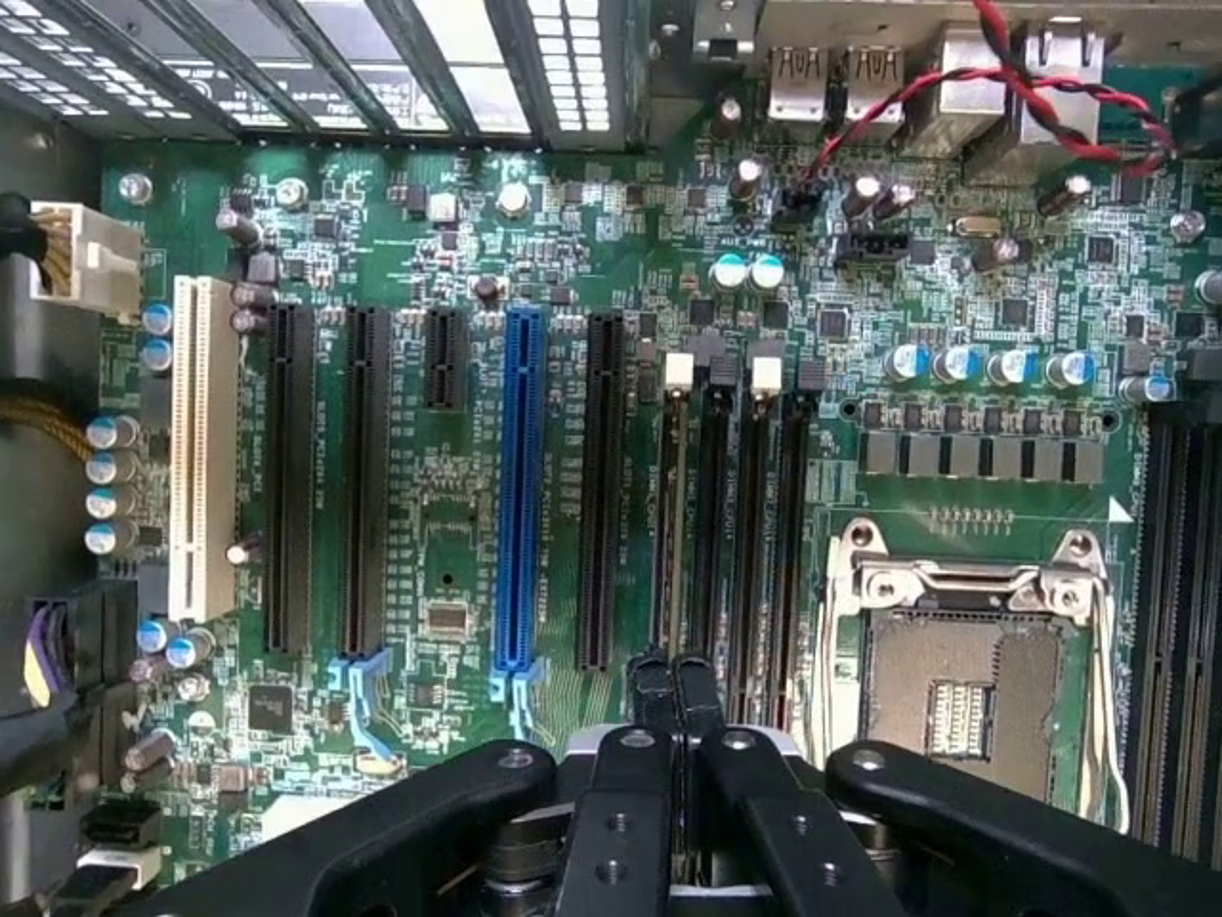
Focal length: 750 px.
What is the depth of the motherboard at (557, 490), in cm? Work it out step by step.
Actual size: about 26.7 cm
Endpoints: (127, 512), (1144, 462)
Size in pixels = sqrt((1144 - 127)^2 + (512 - 462)^2) = 1018 px
Distance from the camera = focal length * actual size / size in pixels = 750 * 26.7 / 1018 = 19.7 cm
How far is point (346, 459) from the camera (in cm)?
19.1
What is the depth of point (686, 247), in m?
0.193
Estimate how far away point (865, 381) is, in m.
0.192
